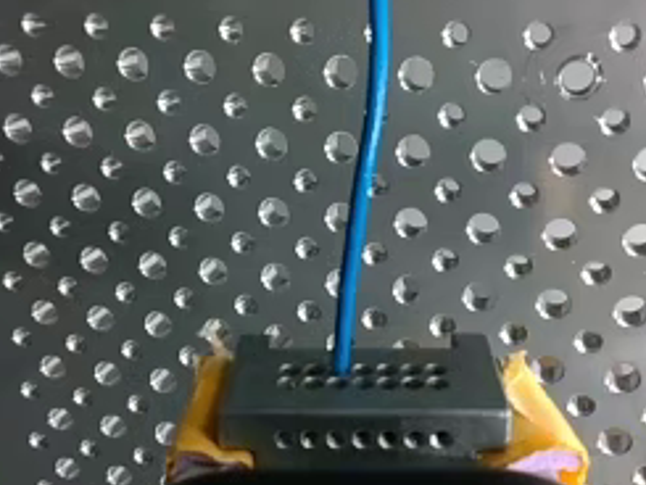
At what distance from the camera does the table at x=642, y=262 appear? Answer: Approximately 20.5 cm.
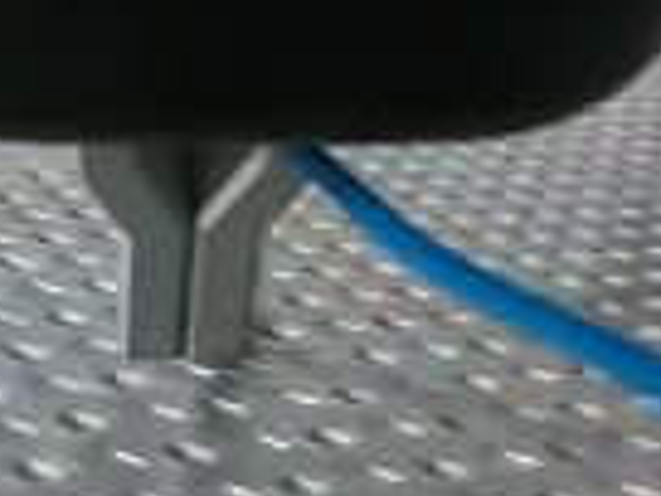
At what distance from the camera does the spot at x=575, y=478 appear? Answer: Approximately 27.0 cm.
